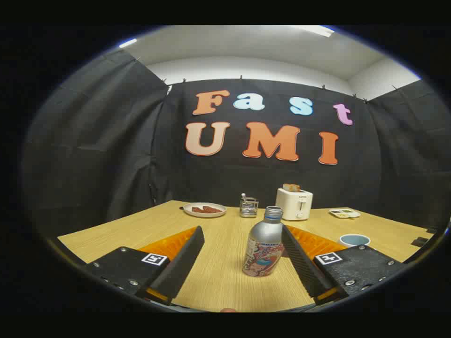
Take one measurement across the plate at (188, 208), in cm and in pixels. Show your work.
Real span ≈ 20.9 cm
Opposite edges: (182, 209), (226, 211)
Span in the image = √((226 - 182)² + (211 - 209)²) = 44 px
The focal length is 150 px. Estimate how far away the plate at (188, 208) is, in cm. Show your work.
Distance from the camera = focal length × real span / span in the image = 150 × 20.9 / 44 = 71.2 cm
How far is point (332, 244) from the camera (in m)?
0.090
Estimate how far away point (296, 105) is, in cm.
84.0
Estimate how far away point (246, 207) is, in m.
0.639
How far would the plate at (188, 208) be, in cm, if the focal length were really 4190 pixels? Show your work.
Distance from the camera = focal length × real span / span in the image = 4190 × 20.9 / 44 = 1990.2 cm
